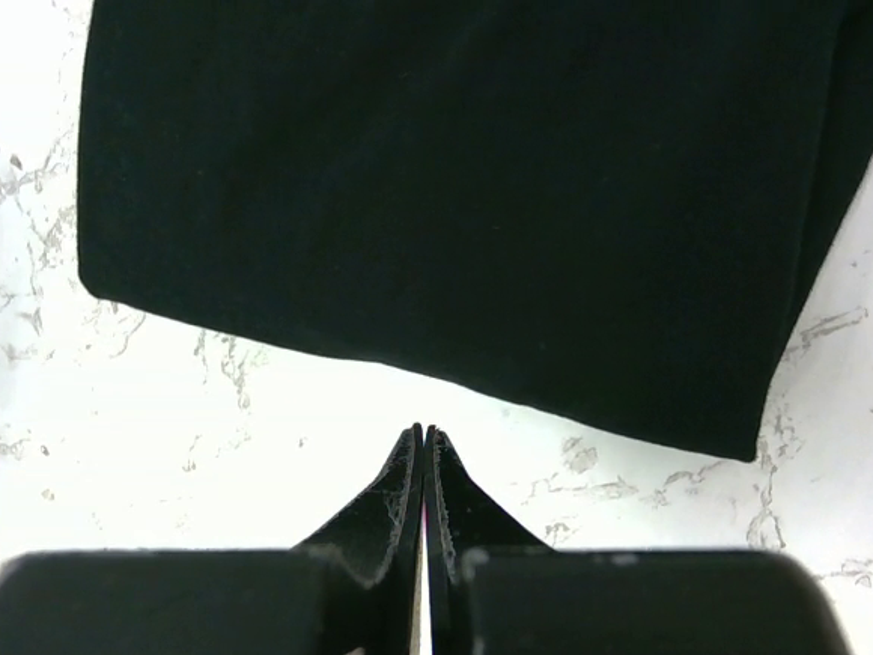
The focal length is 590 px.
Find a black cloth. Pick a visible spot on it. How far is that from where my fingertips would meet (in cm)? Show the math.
Where the fingertips would meet: at (424, 445), depth ≈ 14.9 cm
Black cloth: at (566, 207), depth ≈ 16.9 cm
Ahead = object depth - fingertip depth = 16.9 - 14.9 = 2.0 cm
Right of the fingertips ≈ 4.1 cm
Down from the fingertips ≈ -6.5 cm
Straight-line distance = √(ahead² + right² + down²) = √(2.0² + 4.1² + (-6.5)²) = 7.9 cm
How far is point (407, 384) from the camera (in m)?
0.232
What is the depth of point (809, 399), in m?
0.184
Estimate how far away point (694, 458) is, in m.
0.199
